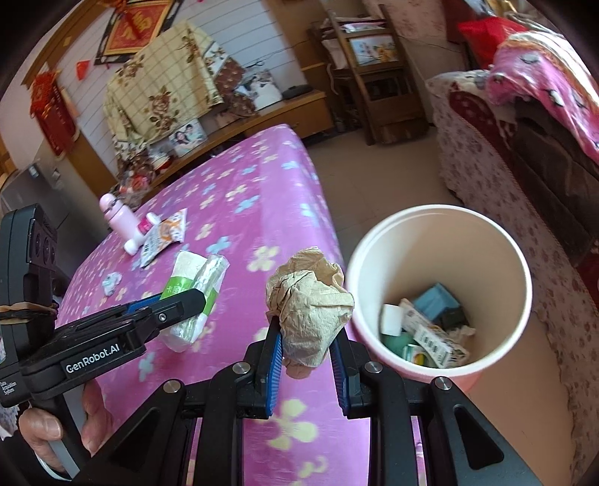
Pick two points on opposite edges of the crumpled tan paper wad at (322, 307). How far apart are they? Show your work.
Actual size ~ 3.4 cm
Opposite edges: (279, 321), (353, 298)
Size in the image = sqrt((353 - 279)**2 + (321 - 298)**2) = 77 px
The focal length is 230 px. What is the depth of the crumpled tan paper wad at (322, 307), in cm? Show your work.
Depth = focal length * actual size / size in the image = 230 * 3.4 / 77 = 10.2 cm
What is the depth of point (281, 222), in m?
0.299
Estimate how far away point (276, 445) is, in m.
0.135
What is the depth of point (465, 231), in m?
0.308
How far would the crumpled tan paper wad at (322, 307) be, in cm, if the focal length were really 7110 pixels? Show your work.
Depth = focal length * actual size / size in the image = 7110 * 3.4 / 77 = 313.9 cm
